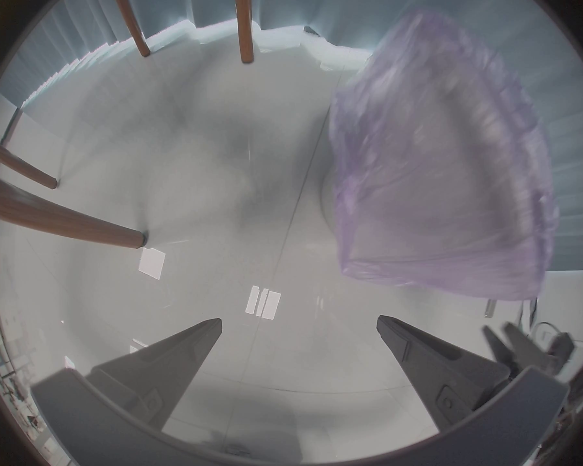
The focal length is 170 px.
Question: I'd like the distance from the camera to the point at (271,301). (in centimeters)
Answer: It's roughly 24.5 centimeters from the lens.

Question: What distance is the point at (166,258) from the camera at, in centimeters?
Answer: I'd say 22.5 centimeters.

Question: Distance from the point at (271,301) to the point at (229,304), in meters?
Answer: 0.064 meters or so.

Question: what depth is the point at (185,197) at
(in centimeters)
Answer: 23.7 centimeters.

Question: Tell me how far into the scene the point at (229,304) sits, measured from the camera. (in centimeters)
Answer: I'd say 23.5 centimeters.

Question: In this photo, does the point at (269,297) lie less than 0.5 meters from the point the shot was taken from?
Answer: yes

